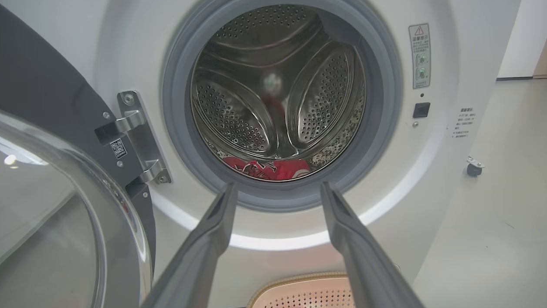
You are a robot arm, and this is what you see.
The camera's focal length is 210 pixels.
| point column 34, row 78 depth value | 0.153 meters |
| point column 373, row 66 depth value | 0.269 meters |
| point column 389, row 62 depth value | 0.258 meters |
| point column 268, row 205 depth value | 0.364 meters |
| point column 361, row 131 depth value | 0.334 meters |
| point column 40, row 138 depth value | 0.148 meters |
